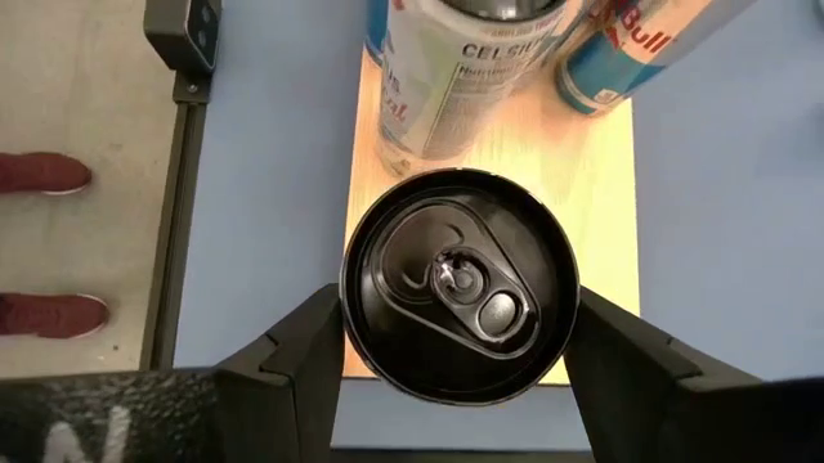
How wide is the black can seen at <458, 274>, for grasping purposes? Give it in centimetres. It's about 5.4 centimetres across.
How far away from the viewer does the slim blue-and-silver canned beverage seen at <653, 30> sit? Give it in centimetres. 20.8 centimetres, roughly.
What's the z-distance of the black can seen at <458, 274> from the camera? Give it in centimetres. Around 9.7 centimetres.
